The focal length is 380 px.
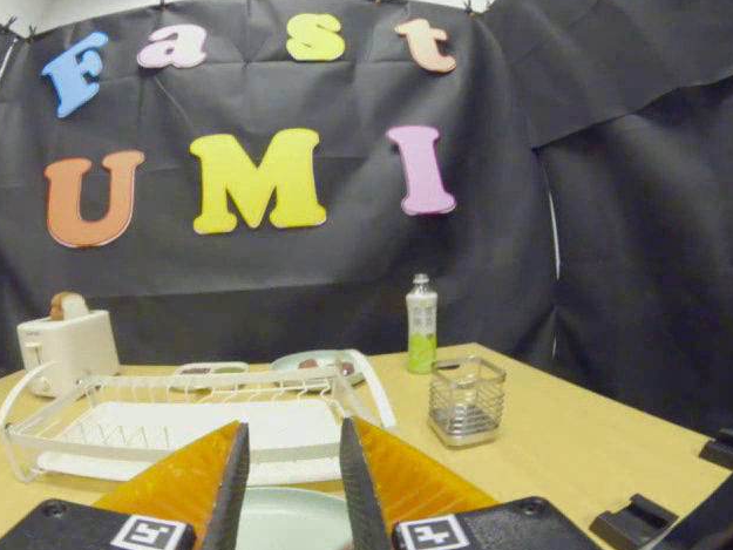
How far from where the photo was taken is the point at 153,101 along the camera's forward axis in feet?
2.716

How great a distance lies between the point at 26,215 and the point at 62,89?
481 mm

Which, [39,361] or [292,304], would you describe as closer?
[39,361]

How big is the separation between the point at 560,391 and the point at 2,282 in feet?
4.500

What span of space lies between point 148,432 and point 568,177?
1162 mm

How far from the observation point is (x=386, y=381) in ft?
2.231

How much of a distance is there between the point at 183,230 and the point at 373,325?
563 millimetres

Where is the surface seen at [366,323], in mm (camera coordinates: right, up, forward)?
(2, -142, 975)

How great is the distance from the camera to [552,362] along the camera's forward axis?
104.6 cm

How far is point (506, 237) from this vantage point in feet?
3.453

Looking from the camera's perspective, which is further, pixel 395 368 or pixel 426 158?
pixel 426 158

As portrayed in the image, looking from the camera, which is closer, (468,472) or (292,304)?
(468,472)

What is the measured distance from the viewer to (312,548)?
206mm

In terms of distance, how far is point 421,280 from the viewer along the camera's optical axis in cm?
72.6

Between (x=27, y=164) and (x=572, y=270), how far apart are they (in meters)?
1.626

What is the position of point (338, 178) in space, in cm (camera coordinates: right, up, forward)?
(-6.8, 28.9, 96.3)

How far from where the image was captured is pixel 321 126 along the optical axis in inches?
37.47

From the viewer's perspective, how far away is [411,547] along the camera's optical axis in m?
0.058

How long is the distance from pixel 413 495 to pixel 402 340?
36.30 inches

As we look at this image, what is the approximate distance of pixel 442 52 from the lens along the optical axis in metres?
1.040

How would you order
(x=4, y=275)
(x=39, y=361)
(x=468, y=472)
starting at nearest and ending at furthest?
(x=468, y=472), (x=39, y=361), (x=4, y=275)

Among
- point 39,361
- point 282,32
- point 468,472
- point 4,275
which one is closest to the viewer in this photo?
point 468,472

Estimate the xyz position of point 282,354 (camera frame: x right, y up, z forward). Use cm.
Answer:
(-21.0, -23.3, 92.5)
